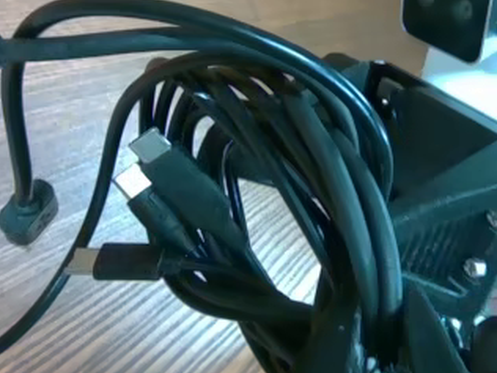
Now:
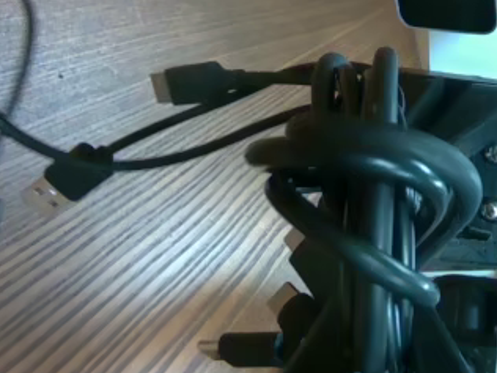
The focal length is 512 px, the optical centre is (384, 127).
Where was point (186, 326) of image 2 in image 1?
out of view
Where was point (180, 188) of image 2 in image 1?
hidden
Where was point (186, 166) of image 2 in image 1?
hidden
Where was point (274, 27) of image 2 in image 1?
hidden
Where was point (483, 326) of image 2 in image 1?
out of view
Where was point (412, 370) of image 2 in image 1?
on the gripper
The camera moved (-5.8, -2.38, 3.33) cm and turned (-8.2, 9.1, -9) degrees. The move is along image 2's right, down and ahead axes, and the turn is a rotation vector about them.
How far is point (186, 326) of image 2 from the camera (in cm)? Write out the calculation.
Match in image 1: out of view, so can't triangulate
Depth by eye ≈ 32.3 cm
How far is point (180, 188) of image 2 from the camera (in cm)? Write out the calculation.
Match in image 1: hidden, so can't triangulate
Depth by eye ≈ 33.1 cm
